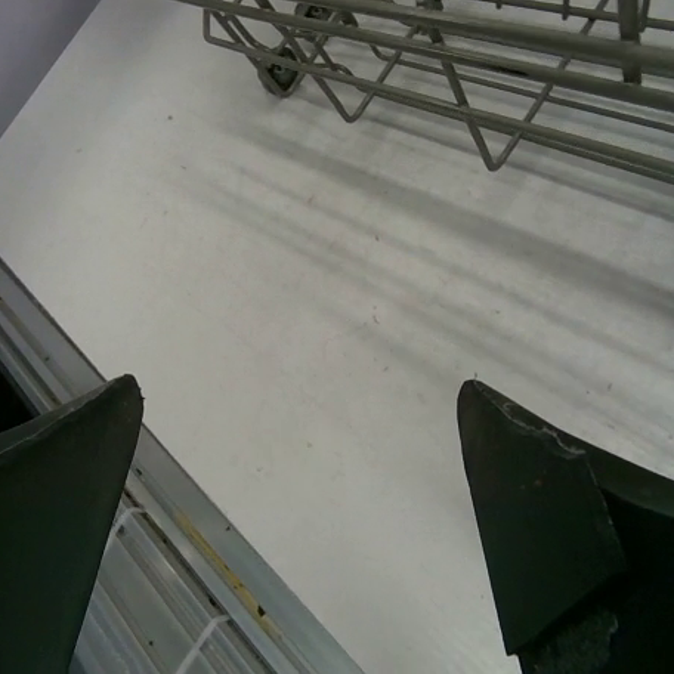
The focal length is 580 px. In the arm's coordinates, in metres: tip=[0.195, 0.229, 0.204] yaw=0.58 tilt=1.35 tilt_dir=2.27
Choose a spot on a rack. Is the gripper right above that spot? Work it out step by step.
Rack: pixel (362, 37)
Going straight down, the gripper lands at: (475, 495)
Error right in the image ~ 0.002 m
Error up in the image ~ 0.179 m
Image right, in the arm's axes = (cos(yaw), sin(yaw)) = (cos(0.58), sin(0.58)) = (0.836, 0.548)
Image up, in the arm's axes = (-sin(yaw), cos(yaw)) = (-0.548, 0.836)
Move = error right * image right + error up * image up = 0.002 * (0.836, 0.548) + 0.179 * (-0.548, 0.836) = (-0.096, 0.151) m
Goal = tip + move = (0.195, 0.229) + (-0.096, 0.151) = (0.099, 0.380) m
Length of the move = sqrt((-0.096)**2 + 0.151**2) = 0.179 m
Lined up (within 0.02 m)? 0.179 >= 0.02, so no
